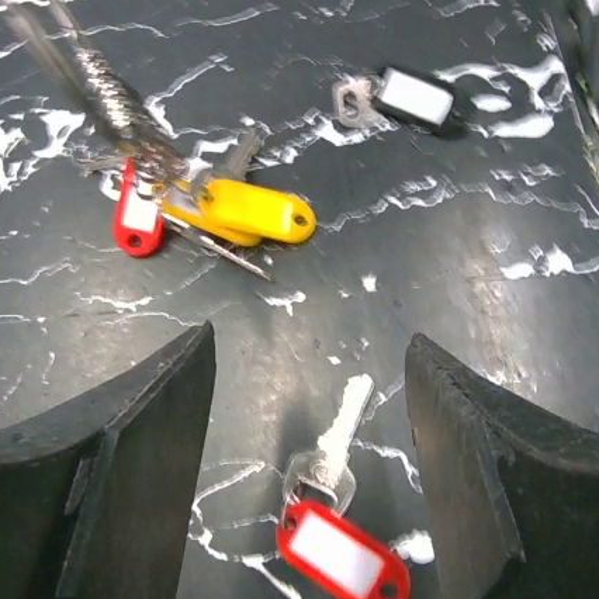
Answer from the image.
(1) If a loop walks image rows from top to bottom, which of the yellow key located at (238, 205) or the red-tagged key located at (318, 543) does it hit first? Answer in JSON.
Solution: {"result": "the yellow key"}
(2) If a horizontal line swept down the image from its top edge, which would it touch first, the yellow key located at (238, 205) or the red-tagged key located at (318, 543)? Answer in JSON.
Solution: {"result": "the yellow key"}
